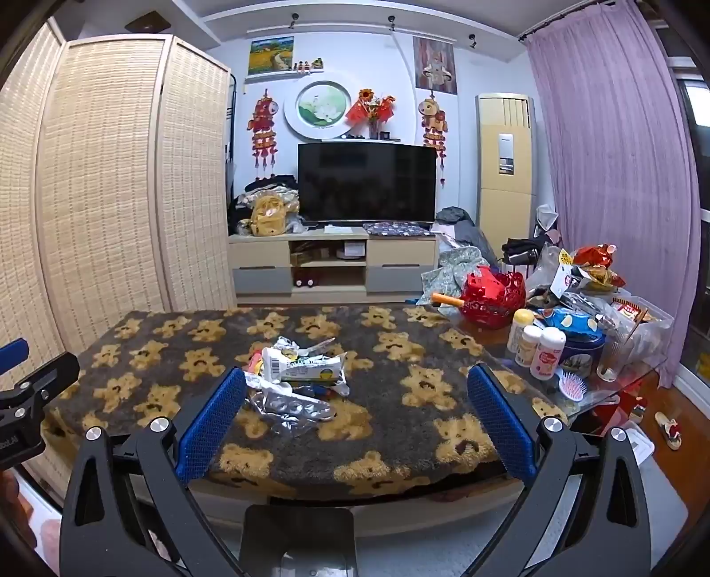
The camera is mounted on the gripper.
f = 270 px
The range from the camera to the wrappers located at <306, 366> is 16 in.
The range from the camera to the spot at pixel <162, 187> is 30 in.
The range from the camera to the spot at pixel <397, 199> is 79 in.
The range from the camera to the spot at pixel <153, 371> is 18 in.
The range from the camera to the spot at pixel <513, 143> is 62 in.
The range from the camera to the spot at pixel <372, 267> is 71 in.
